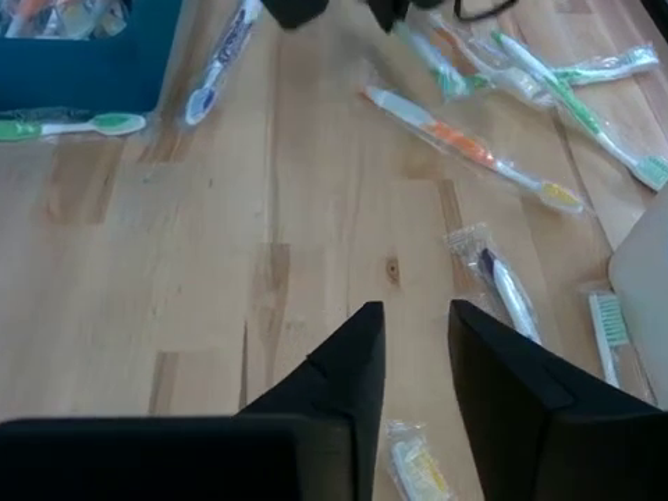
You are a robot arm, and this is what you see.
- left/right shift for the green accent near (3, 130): 257 millimeters to the left.
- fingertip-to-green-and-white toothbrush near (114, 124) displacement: 188 millimeters to the left / 27 millimeters up / 211 millimeters forward.
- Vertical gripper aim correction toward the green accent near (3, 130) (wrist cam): Up.
